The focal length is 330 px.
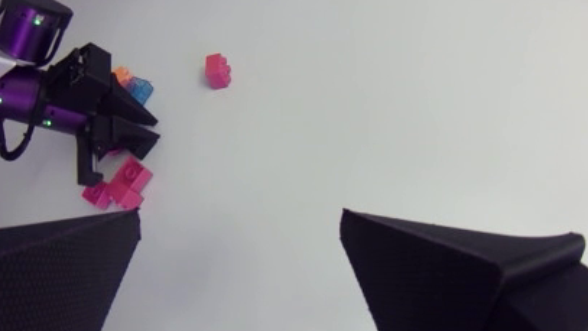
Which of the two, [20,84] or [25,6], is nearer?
[25,6]

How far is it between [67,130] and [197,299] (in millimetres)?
213

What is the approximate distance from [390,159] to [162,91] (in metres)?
0.300

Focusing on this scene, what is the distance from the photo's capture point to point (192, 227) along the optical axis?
32.8 cm

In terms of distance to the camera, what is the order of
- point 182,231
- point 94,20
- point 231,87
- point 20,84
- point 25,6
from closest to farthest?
point 25,6 → point 20,84 → point 182,231 → point 231,87 → point 94,20

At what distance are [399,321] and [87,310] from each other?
8.3 cm

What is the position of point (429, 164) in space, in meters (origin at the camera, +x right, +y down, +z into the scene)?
(0.139, 0.001, 0.316)

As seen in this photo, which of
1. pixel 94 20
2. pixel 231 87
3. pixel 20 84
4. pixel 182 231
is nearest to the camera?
pixel 20 84

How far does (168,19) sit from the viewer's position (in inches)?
18.51

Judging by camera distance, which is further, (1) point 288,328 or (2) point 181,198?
(2) point 181,198

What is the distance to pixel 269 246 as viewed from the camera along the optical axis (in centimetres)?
31.0

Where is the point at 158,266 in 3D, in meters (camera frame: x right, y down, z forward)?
(-0.139, 0.110, 0.316)

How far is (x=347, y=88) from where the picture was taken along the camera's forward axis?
0.365m

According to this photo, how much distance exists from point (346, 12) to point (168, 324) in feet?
1.433

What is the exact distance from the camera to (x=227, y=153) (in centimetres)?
35.6

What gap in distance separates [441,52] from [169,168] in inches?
14.07

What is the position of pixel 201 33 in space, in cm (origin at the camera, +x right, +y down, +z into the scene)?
(-13.2, -19.2, 44.0)

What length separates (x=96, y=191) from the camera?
328mm

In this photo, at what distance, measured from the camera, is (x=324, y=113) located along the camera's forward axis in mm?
357

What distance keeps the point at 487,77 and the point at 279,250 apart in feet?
1.023

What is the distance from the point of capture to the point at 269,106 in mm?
371

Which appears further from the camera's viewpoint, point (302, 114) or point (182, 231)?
point (302, 114)

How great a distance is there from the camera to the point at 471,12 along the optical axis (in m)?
0.383
